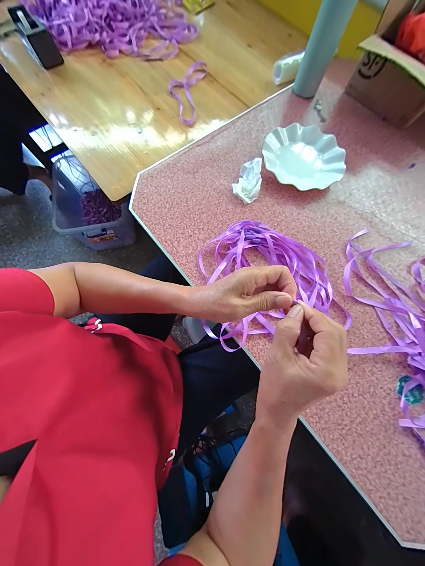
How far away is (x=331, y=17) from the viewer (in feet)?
1.300

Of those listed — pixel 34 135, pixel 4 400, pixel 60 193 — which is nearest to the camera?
pixel 4 400

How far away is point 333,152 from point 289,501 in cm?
128.4

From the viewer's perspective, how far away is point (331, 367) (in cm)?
17.7

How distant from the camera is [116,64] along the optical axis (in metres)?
0.584

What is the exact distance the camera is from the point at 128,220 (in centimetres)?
110.4

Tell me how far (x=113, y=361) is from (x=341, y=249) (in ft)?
1.525

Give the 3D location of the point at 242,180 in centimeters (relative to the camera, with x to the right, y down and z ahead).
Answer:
(6.6, -23.1, 43.5)

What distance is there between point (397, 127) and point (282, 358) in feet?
2.266

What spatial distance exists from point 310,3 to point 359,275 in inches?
36.67

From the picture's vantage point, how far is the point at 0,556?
106 mm

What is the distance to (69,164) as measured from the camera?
1.103 meters

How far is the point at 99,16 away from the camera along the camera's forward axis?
0.580 metres

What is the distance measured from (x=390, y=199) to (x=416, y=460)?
1.640ft

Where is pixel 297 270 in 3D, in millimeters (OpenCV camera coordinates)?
(168, -25, 384)

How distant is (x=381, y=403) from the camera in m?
0.331

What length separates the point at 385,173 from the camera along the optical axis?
1.527ft

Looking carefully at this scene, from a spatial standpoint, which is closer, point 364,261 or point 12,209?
point 364,261

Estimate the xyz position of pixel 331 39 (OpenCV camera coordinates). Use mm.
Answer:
(262, -535, 427)

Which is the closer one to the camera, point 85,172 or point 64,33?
point 64,33

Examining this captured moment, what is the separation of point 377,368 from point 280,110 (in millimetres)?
641

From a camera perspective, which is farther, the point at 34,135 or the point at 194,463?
the point at 34,135

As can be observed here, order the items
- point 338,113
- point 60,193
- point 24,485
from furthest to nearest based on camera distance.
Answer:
point 60,193 → point 338,113 → point 24,485
